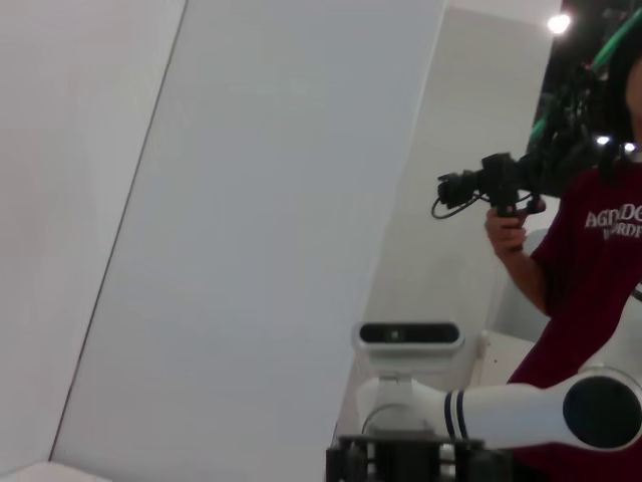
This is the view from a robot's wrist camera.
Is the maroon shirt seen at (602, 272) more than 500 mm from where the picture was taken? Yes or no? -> yes
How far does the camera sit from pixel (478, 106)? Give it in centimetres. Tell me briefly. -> Pixel (478, 106) sits 203.1 cm from the camera.
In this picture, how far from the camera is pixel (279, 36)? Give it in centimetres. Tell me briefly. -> The z-distance from the camera to pixel (279, 36) is 99.1 cm.
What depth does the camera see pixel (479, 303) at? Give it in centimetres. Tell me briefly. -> Seen from the camera, pixel (479, 303) lies at a depth of 194.5 cm.
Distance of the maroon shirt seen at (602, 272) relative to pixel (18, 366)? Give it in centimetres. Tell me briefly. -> The distance of pixel (18, 366) from the maroon shirt seen at (602, 272) is about 90.9 cm.
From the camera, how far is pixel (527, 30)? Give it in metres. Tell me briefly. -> From the viewpoint of this photo, pixel (527, 30) is 2.047 m away.
